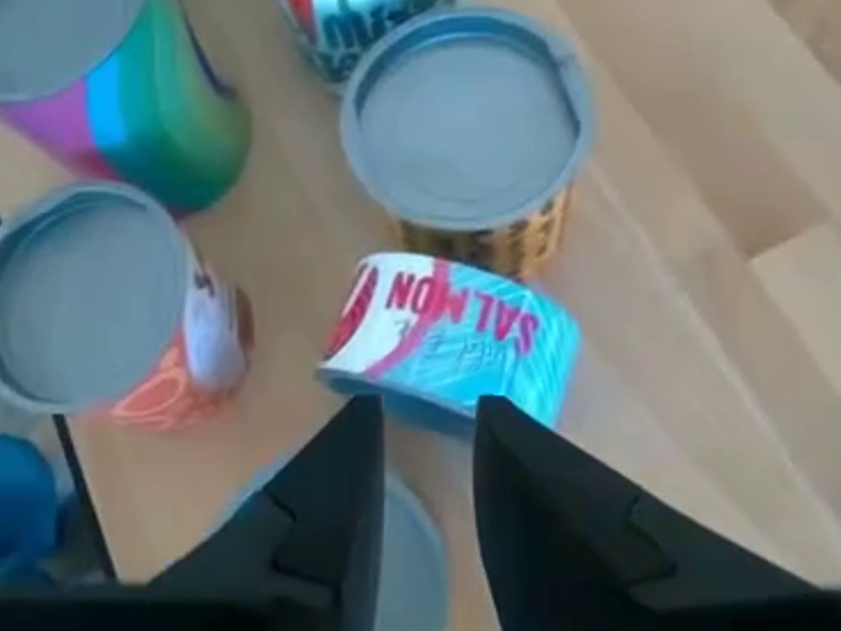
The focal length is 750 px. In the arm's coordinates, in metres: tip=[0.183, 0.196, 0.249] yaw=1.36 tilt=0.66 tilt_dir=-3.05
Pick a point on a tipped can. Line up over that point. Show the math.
Tipped can: at (451, 344)
Spot straight below the gripper: (511, 472)
Error right in the picture ≈ -0.005 m
Error up in the picture ≈ 0.023 m
Picture right, in the arm's axes = (cos(yaw), sin(yaw)) = (cos(1.36), sin(1.36)) = (0.209, 0.978)
Picture up, in the arm's axes = (-sin(yaw), cos(yaw)) = (-0.978, 0.209)
Move = error right · picture right + error up · picture up = -0.005 · (0.209, 0.978) + 0.023 · (-0.978, 0.209) = (-0.024, 0.000) m
Goal = tip + move = (0.183, 0.196) + (-0.024, 0.000) = (0.159, 0.196) m
Length of the move = √((-0.024)² + 0.000²) = 0.024 m
Lined up to begin with (within 0.02 m)? 0.024 ≥ 0.02, so no
